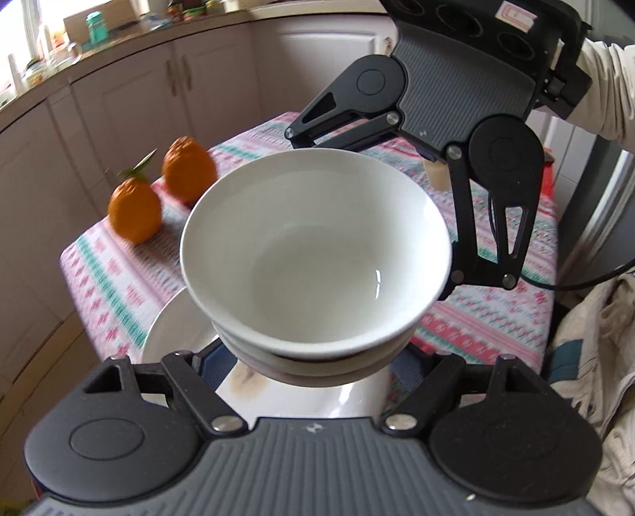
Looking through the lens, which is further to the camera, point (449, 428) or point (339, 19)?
point (339, 19)

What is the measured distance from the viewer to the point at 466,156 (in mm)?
127

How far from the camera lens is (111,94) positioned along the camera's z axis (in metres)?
0.646

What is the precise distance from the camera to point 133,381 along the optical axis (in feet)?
0.241

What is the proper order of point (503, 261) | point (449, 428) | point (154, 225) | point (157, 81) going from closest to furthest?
point (449, 428) → point (503, 261) → point (154, 225) → point (157, 81)

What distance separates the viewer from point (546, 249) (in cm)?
30.0

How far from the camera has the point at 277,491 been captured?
4.1cm

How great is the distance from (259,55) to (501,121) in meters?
1.256

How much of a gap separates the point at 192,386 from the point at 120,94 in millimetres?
1021

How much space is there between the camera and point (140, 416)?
5.6 cm

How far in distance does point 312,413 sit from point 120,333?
215 mm

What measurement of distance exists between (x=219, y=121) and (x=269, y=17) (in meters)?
0.480

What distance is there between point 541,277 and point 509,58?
0.908 ft

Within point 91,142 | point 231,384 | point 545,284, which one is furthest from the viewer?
point 91,142

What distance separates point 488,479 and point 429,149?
142 millimetres

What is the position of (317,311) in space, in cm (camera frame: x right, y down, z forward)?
(0.1, 2.1, 14.1)

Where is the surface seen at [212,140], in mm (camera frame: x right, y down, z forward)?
(-421, -520, 1087)

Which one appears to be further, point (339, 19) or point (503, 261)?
point (339, 19)

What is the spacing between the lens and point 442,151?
5.22 inches

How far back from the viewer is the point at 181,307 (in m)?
0.233

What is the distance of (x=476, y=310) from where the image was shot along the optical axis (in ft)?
0.844

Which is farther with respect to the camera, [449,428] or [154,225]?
[154,225]

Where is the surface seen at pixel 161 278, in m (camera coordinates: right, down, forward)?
(-0.176, 0.014, 0.307)
